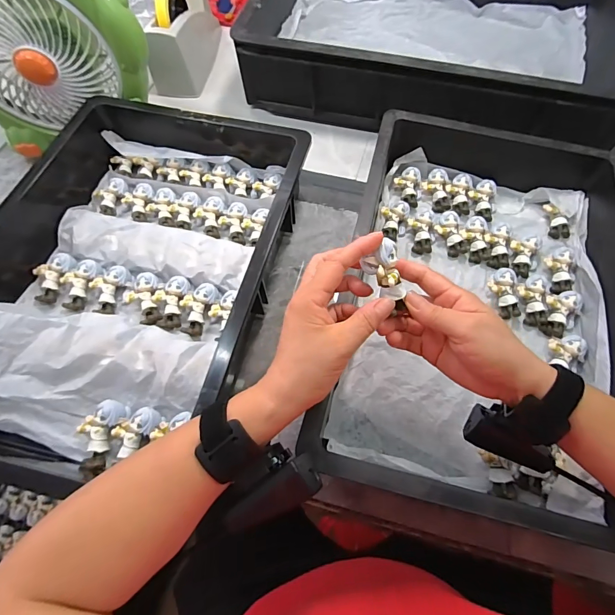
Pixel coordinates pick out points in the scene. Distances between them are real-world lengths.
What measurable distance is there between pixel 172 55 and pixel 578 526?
0.766 meters

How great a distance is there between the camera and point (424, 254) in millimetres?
490

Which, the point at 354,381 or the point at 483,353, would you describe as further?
the point at 354,381

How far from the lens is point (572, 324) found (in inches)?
17.08

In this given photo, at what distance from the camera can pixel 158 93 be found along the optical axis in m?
0.645

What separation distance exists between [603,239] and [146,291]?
1.861ft

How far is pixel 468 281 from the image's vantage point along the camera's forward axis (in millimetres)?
472

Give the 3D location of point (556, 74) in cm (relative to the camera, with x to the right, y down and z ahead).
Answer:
(45.0, -42.0, 61.9)

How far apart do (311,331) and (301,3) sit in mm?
758

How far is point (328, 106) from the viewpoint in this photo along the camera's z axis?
60.3 cm

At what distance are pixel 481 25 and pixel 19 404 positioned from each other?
0.960 meters

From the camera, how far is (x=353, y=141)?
0.590m

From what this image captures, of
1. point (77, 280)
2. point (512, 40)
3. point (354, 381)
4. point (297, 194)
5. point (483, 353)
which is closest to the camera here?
point (483, 353)

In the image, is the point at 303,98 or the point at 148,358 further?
the point at 303,98

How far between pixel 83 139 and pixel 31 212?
120 mm

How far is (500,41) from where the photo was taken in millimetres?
677

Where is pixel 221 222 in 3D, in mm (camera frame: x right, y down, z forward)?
(-112, -113, 498)

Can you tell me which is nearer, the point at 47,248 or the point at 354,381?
the point at 354,381

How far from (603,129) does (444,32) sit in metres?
0.379

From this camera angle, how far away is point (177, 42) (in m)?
0.572

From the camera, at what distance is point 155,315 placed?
0.454 m

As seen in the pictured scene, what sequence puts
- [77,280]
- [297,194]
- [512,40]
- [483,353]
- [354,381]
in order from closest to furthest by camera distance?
[483,353], [354,381], [77,280], [297,194], [512,40]

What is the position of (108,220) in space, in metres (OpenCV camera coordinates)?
(-0.251, -0.112, 0.492)
